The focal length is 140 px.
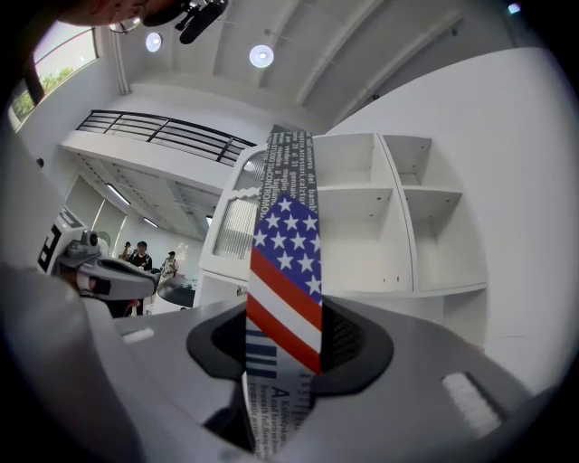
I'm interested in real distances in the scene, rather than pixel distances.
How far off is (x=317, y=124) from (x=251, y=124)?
2084 millimetres

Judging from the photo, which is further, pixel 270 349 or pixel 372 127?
pixel 372 127

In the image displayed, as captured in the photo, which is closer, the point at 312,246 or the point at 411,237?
the point at 312,246

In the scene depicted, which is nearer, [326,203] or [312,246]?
[312,246]

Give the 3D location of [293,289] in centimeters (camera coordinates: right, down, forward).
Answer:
(0.1, 3.6, 7.6)

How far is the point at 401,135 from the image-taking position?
1.427 ft

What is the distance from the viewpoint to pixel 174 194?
227.2 cm

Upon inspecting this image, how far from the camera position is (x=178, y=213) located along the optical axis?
3126 millimetres

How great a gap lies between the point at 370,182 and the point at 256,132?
10.413 feet

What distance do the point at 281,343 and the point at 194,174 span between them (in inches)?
95.51

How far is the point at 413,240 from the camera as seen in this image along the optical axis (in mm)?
297

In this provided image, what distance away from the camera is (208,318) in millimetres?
56

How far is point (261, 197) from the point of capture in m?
0.099

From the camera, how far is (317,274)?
0.256 ft

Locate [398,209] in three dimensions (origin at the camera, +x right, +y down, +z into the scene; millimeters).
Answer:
(321, -58, 345)

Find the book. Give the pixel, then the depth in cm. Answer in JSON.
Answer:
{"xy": [285, 271], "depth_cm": 8.0}

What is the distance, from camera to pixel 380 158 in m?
0.460

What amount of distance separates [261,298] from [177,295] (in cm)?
112.3
